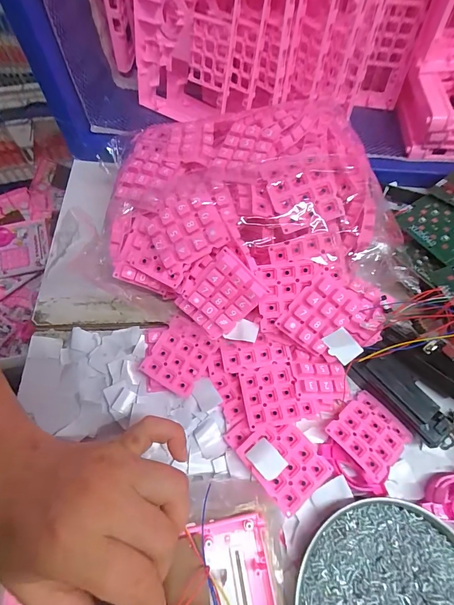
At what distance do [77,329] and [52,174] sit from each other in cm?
95.5

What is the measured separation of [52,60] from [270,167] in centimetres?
25.5

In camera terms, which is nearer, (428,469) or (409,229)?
(428,469)

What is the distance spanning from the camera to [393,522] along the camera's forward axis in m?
0.24

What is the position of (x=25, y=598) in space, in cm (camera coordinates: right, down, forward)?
(-10.6, 15.6, 17.7)

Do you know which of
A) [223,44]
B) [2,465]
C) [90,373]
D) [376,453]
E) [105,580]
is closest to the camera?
[105,580]

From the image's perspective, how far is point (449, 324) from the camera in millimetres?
270

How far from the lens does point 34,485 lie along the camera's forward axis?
7.45 inches

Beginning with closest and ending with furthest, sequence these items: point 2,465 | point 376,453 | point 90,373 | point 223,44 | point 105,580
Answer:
point 105,580
point 2,465
point 376,453
point 90,373
point 223,44

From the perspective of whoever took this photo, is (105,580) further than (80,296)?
No

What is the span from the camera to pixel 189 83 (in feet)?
1.36

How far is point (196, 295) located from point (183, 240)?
0.04m

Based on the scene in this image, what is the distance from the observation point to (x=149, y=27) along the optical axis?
386 millimetres

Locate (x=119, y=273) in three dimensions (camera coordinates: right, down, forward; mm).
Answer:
(-94, -25, 291)

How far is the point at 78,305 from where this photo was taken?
0.33 m

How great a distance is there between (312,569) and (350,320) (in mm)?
182

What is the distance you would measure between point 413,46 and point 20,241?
2.701ft

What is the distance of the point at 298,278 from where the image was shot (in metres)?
0.27

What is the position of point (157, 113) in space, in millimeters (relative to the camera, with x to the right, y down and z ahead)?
(-91, -247, 436)

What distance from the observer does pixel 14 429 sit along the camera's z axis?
227 millimetres

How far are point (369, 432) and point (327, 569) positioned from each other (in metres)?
0.10

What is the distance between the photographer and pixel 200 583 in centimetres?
21.1
